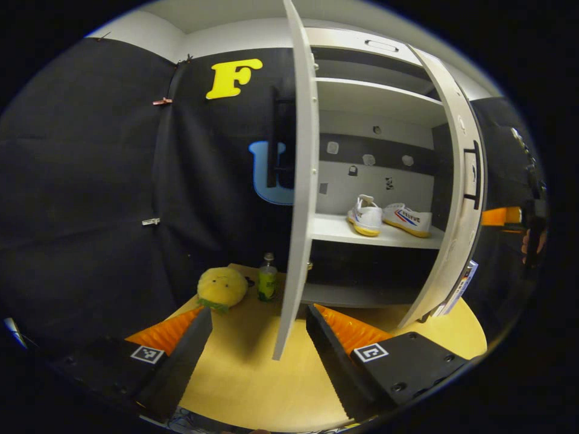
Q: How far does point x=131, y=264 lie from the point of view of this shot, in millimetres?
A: 616 mm
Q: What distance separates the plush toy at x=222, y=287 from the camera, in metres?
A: 0.526 m
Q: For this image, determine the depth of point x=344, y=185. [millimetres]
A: 677 mm
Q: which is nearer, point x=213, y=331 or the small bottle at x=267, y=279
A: point x=213, y=331
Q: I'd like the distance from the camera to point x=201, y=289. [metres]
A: 0.521 m
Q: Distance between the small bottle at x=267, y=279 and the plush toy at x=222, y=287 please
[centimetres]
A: 14.7 cm
